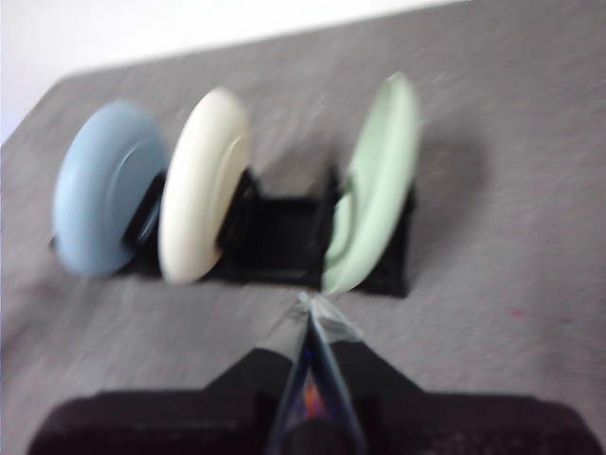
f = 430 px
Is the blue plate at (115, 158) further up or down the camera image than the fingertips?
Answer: The blue plate at (115, 158) is further up in the camera image.
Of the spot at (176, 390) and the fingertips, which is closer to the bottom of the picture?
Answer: The spot at (176, 390) is closer to the bottom edge than the fingertips.
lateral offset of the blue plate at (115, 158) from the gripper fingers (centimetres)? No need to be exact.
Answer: 19 centimetres left.
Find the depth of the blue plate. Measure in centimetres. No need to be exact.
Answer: The camera is 42 centimetres from the blue plate.
